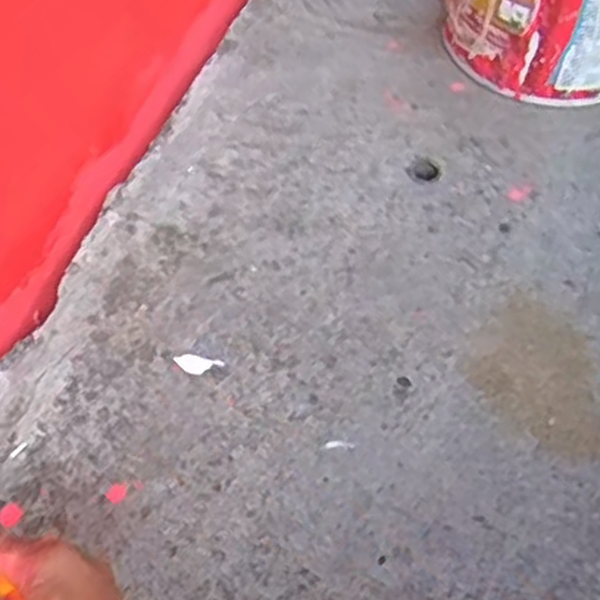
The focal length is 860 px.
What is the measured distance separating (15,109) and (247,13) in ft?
0.955

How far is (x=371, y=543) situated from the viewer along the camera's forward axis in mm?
488

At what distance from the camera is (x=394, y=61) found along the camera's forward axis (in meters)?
0.715

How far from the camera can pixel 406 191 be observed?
24.87 inches

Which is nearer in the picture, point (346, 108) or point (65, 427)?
point (65, 427)

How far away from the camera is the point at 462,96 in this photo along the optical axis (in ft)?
2.271

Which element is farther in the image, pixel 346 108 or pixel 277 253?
pixel 346 108

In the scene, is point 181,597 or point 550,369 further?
point 550,369

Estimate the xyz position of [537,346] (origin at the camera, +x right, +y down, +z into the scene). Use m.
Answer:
(0.155, 0.030, 0.561)

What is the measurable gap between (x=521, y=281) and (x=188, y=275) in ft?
0.745

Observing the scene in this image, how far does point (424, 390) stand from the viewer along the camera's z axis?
1.773 ft

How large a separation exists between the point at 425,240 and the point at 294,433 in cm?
17.5

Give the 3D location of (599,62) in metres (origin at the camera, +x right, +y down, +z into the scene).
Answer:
(0.227, -0.180, 0.646)

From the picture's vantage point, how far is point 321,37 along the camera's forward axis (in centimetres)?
71.8

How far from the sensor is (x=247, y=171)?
2.084 ft

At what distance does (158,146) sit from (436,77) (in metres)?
0.235

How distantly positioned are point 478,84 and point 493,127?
0.043m

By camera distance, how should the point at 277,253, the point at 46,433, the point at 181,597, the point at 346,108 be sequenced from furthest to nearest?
the point at 346,108 → the point at 277,253 → the point at 46,433 → the point at 181,597

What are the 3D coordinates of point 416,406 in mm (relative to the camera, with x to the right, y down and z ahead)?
(73, 66, 535)

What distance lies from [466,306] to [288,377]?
131 mm

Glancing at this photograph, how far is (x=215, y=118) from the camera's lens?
26.19 inches

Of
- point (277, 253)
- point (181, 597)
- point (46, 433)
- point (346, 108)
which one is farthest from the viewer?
point (346, 108)

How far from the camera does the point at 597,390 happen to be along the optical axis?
1.787ft
